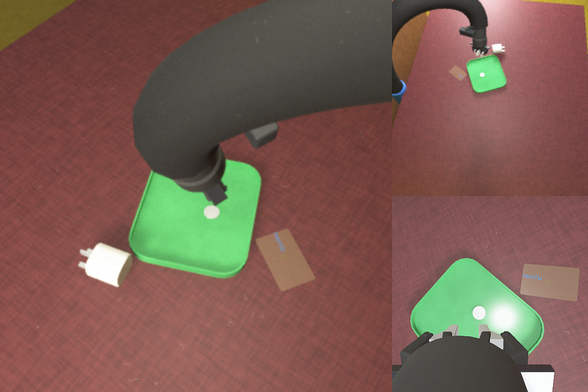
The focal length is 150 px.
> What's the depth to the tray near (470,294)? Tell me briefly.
Close to 272 millimeters.
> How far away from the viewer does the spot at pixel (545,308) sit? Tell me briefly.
Roughly 253 millimeters.
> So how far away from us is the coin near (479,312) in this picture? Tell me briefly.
Approximately 263 millimeters.
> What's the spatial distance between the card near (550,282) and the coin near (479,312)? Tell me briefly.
Straight line: 128 millimeters.
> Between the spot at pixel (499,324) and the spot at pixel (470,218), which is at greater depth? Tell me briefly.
the spot at pixel (470,218)
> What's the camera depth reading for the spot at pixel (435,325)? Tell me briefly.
Approximately 274 millimeters.
